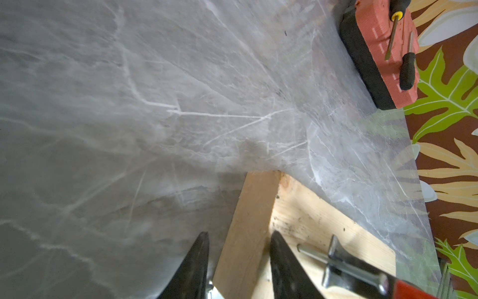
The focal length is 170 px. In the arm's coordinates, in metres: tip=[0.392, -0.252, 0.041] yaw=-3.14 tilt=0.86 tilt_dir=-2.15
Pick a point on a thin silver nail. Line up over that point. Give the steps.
Thin silver nail: pixel (310, 252)
Spot straight below the gripper: (214, 230)
Error right in the image ≈ 0.046 m
Error up in the image ≈ -0.009 m
Image right, in the arm's axes = (cos(yaw), sin(yaw)) = (cos(-3.14), sin(-3.14)) = (-1.000, -0.002)
Image up, in the arm's axes = (-sin(yaw), cos(yaw)) = (0.002, -1.000)
Move = error right · image right + error up · image up = 0.046 · (-1.000, -0.002) + (-0.009) · (0.002, -1.000) = (-0.046, 0.009) m
New position = tip + move = (0.392, -0.252) + (-0.046, 0.009) = (0.346, -0.243) m
Length of the move = √((-0.046)² + 0.009²) = 0.047 m
Lined up already (within 0.02 m)? 0.047 ≥ 0.02, so no
